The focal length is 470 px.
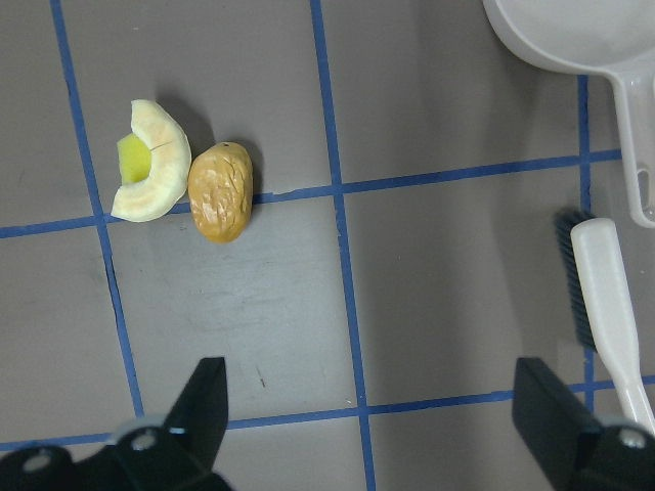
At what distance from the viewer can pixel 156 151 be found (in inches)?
15.63

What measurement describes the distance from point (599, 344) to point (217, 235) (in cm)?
34.9

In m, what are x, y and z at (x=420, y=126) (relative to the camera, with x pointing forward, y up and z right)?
(0.447, 0.111, 0.083)

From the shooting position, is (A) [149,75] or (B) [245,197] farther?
(A) [149,75]

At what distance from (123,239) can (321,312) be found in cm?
20.9

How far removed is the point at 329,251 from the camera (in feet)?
1.525

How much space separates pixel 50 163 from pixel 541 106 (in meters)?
0.472

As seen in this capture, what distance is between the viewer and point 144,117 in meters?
0.396

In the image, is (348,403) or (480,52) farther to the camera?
(348,403)

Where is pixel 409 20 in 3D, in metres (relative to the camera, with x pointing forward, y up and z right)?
(0.434, 0.205, 0.071)

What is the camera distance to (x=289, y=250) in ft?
1.526

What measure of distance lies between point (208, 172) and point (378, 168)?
6.22 inches

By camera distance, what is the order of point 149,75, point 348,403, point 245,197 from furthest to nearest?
point 348,403, point 149,75, point 245,197

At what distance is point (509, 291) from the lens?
467 millimetres

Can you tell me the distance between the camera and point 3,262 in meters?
0.470

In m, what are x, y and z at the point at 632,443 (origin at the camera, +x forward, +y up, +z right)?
(0.096, -0.041, 0.062)

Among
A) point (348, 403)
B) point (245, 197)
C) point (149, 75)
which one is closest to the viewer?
point (245, 197)

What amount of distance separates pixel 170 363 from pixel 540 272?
38.2 centimetres

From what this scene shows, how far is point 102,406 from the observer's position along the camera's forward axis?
1.605ft

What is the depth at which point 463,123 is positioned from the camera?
44.7 centimetres

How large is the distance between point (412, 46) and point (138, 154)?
26.7 cm

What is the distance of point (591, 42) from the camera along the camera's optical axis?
43.3 cm
